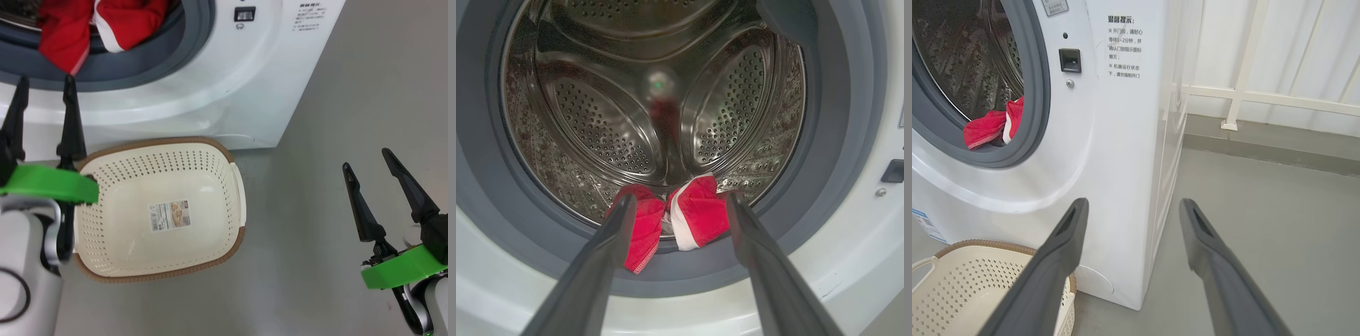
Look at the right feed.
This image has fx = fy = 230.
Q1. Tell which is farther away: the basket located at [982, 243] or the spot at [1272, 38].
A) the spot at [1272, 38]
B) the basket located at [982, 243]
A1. A

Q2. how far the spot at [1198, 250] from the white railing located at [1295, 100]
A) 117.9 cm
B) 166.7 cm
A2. A

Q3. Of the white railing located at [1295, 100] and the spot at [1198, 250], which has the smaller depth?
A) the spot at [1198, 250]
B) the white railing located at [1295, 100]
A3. A

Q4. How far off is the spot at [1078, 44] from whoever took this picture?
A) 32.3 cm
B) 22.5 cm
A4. B

